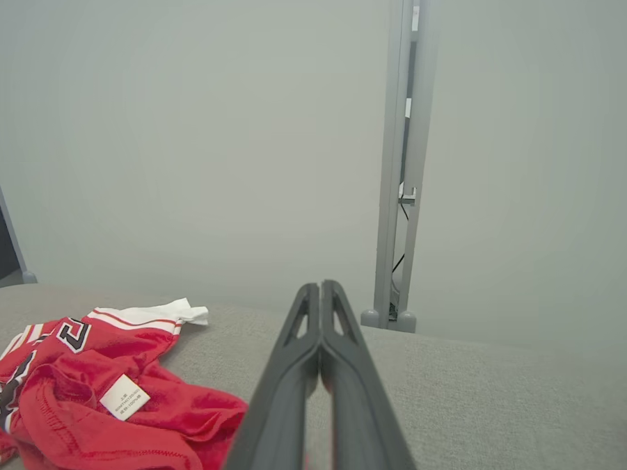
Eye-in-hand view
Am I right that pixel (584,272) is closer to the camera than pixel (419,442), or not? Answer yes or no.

no

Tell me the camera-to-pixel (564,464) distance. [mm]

235 mm

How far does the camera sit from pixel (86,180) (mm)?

761 mm

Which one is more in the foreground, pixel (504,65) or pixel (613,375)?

pixel (613,375)

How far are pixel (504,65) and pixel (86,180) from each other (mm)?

838 mm

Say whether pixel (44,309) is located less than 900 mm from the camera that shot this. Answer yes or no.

yes

